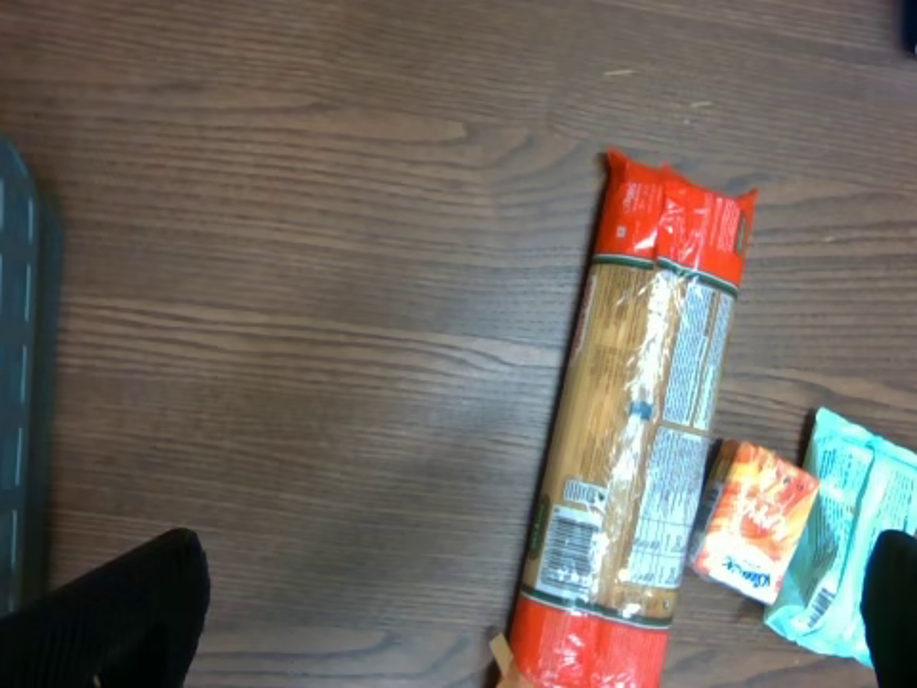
Should you shift left or right to be lined up with the packet at x=877, y=478?
right
tcp to the packet at x=877, y=478 along the approach axis, how far
(in millimetres) Roughly is fine.
210 mm
Going 75 mm along the direction the fingers point: short of the barcode at x=568, y=562 still?
yes
In which direction and by how much should the end effector translate sideways to align with the barcode at x=568, y=562 (millimetres)? Roughly is fine.
21 mm right
